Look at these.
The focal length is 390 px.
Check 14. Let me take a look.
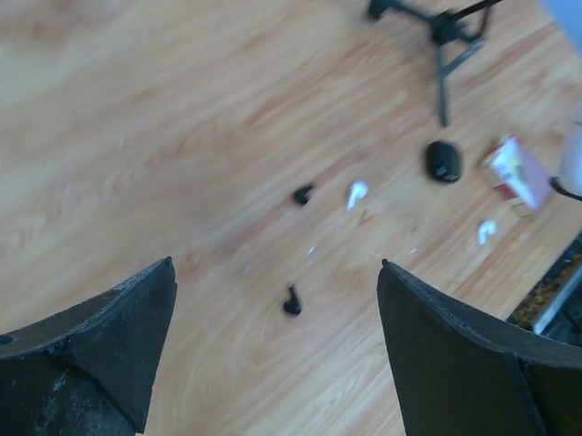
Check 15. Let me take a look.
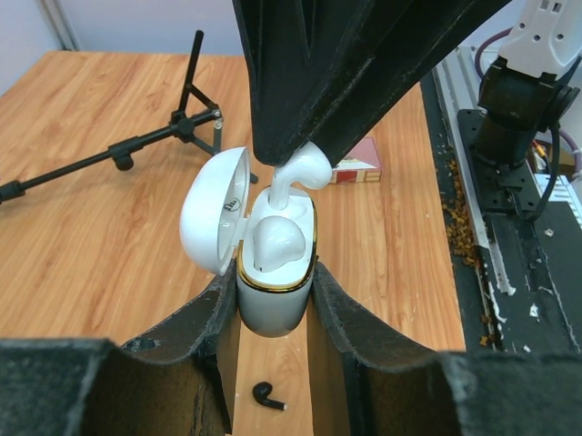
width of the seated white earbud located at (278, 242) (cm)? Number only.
1.5
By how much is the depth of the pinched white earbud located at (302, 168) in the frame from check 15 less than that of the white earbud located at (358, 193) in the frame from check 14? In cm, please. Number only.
31.7
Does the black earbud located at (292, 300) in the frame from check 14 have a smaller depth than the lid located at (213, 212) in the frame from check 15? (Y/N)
N.
